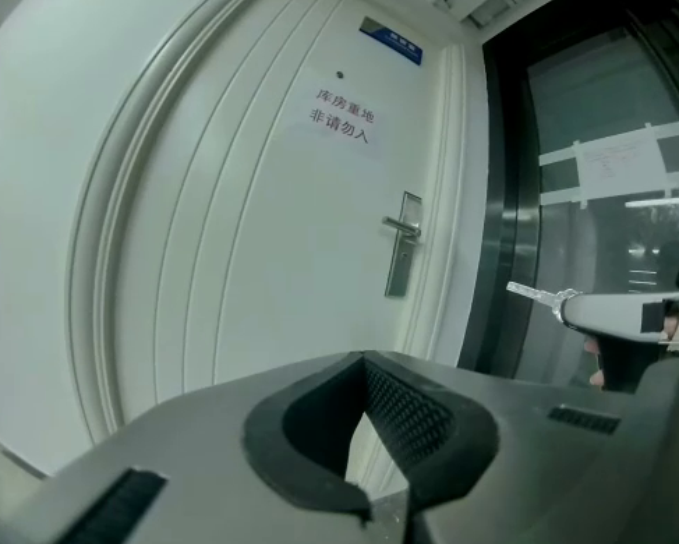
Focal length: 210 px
[request] What's the length of the vector from the surface at (201, 190) to the lock plate at (400, 260)?
[reply] 58.0 centimeters
[request] If I drew a straight line from the surface at (218, 81) to the surface at (322, 283), how long would it be?
[reply] 64.0 centimeters
[request] What is the depth value of the lock plate at (400, 260)?
[reply] 62.8 centimeters
[request] Tell which is farther away: the surface at (201, 190) or the surface at (402, 182).
[reply] the surface at (402, 182)
[request] Looking at this photo, is the surface at (534, 163) or the surface at (218, 81) farther from where the picture was taken?
[reply] the surface at (534, 163)
[request] How far is the surface at (329, 235) from where the picture was taken?
[reply] 56.0 centimeters
[request] What is the direct line distance between the surface at (402, 182) and the surface at (534, 163)?
[reply] 62.4 centimeters
[request] In this photo, does the surface at (322, 283) lie less than 30 centimeters from the point the shot was taken from?
[reply] no
